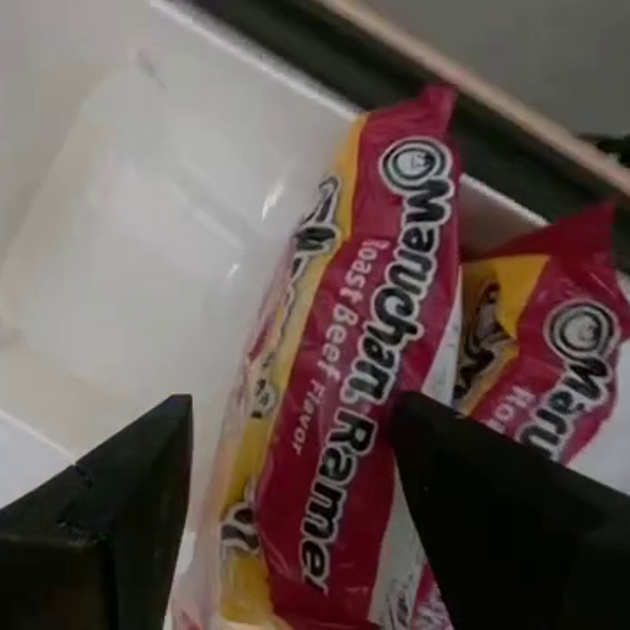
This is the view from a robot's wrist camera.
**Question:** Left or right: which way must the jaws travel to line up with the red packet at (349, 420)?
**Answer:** right

